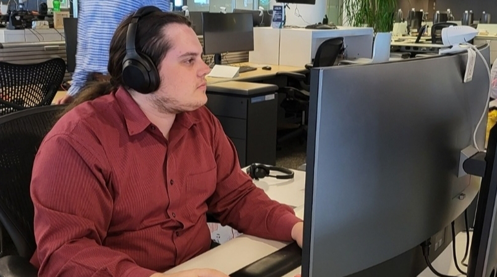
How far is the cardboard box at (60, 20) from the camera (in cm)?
389.6
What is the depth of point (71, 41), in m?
3.096
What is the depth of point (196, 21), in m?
4.574
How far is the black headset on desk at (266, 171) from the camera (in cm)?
169.0
